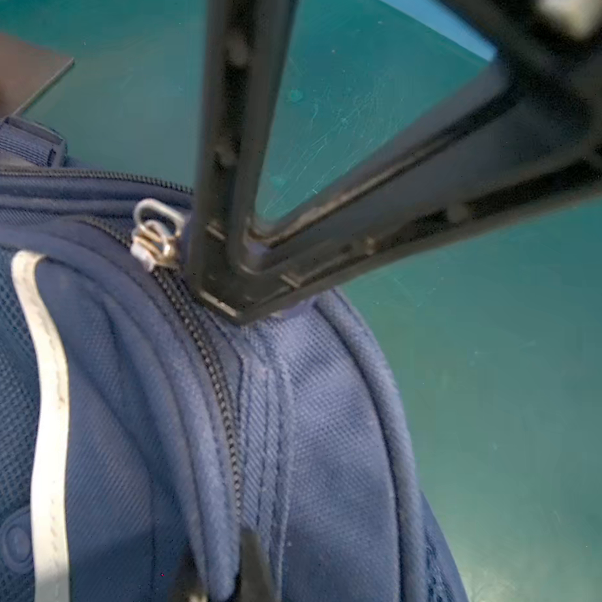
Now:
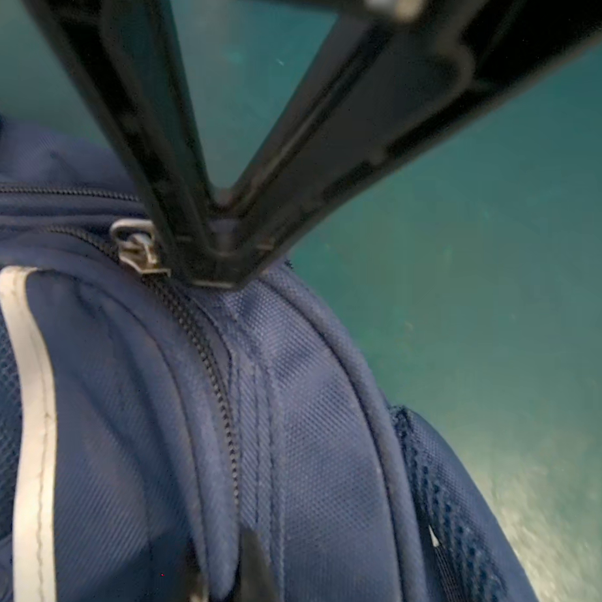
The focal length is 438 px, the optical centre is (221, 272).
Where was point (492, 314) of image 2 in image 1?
[476, 440]
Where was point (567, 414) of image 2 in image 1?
[533, 539]
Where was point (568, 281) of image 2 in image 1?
[537, 421]
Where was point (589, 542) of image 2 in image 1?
out of view
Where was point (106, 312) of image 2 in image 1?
moved
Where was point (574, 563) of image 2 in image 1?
out of view
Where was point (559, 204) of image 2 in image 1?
[533, 353]
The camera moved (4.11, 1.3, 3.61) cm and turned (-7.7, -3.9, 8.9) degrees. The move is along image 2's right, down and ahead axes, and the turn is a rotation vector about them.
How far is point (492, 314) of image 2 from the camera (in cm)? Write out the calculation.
Same point in image 1: (476, 440)
Lens distortion: small, but non-square pixels can throw off triangulation
Depth ≈ 20.8 cm
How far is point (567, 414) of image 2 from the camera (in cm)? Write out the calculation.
Same point in image 1: (533, 539)
Lens distortion: small, but non-square pixels can throw off triangulation
Depth ≈ 18.9 cm
